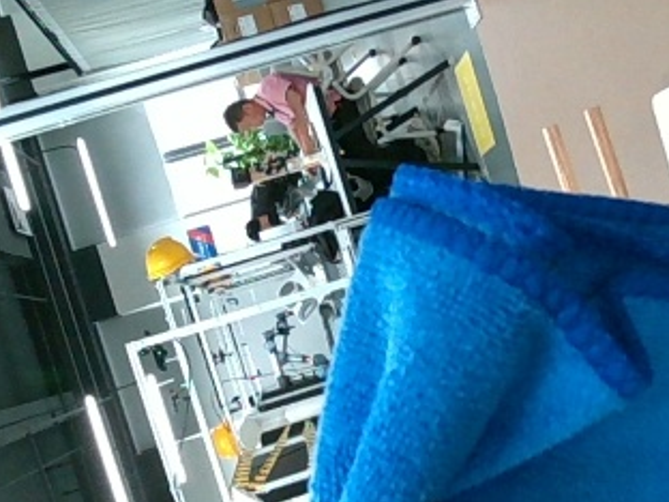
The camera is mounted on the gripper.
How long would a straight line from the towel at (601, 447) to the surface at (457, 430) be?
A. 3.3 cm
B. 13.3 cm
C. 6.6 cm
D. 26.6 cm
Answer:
A
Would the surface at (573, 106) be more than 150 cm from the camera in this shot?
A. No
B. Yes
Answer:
A
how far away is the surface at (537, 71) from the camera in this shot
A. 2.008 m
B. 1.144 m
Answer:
B
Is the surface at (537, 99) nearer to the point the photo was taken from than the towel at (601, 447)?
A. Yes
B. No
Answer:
B
